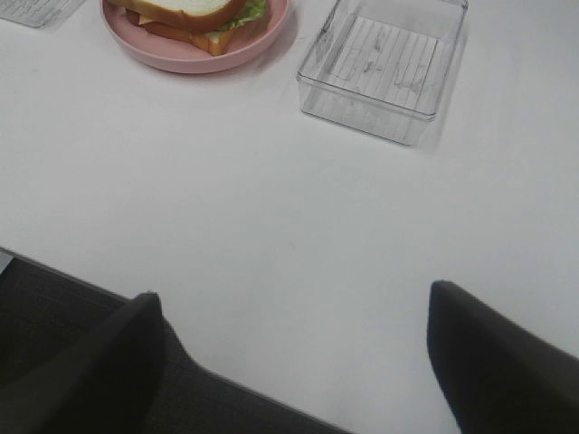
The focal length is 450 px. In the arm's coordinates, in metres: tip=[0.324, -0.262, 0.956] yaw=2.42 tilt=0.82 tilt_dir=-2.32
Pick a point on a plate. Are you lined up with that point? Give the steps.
Plate: at (157, 51)
Where the gripper would land, going straight down: (270, 382)
Error right in the picture: about -0.126 m
Error up in the picture: about 0.330 m
Picture right, in the arm's axes = (cos(yaw), sin(yaw)) = (cos(2.42), sin(2.42)) = (-0.751, 0.661)
Picture up, in the arm's axes = (-sin(yaw), cos(yaw)) = (-0.661, -0.751)
Move = error right * picture right + error up * picture up = -0.126 * (-0.751, 0.661) + 0.330 * (-0.661, -0.751) = (-0.124, -0.331) m
Goal = tip + move = (0.324, -0.262) + (-0.124, -0.331) = (0.200, -0.593) m
Distance to move = sqrt((-0.124)^2 + (-0.331)^2) = 0.353 m
Lined up (within 0.02 m)? 0.353 >= 0.02, so no
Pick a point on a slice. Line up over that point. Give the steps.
Slice: at (195, 15)
Where the gripper would land, going straight down: (270, 382)
Error right in the picture: about -0.081 m
Error up in the picture: about 0.337 m
Picture right, in the arm's axes = (cos(yaw), sin(yaw)) = (cos(2.42), sin(2.42)) = (-0.751, 0.661)
Picture up, in the arm's axes = (-sin(yaw), cos(yaw)) = (-0.661, -0.751)
Move = error right * picture right + error up * picture up = -0.081 * (-0.751, 0.661) + 0.337 * (-0.661, -0.751) = (-0.162, -0.307) m
Goal = tip + move = (0.324, -0.262) + (-0.162, -0.307) = (0.162, -0.569) m
Distance to move = sqrt((-0.162)^2 + (-0.307)^2) = 0.347 m
Lined up before moving (within 0.02 m)? 0.347 >= 0.02, so no
